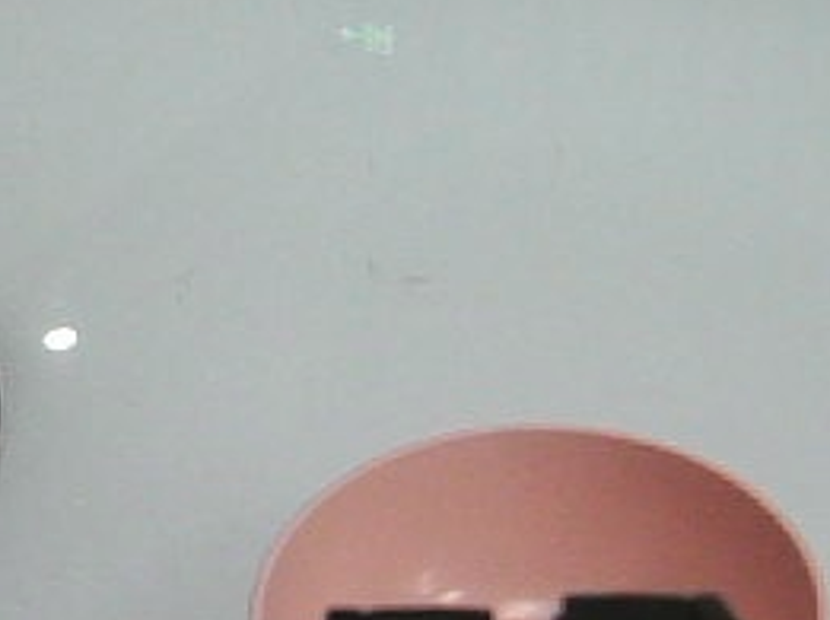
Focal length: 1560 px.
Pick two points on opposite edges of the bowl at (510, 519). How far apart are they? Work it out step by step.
True span ≈ 13.1 cm
Opposite edges: (265, 569), (815, 569)
Span in pixels = 815 - 265 = 550 px
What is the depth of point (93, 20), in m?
0.874
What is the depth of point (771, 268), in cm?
61.7
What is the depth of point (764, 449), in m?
0.513
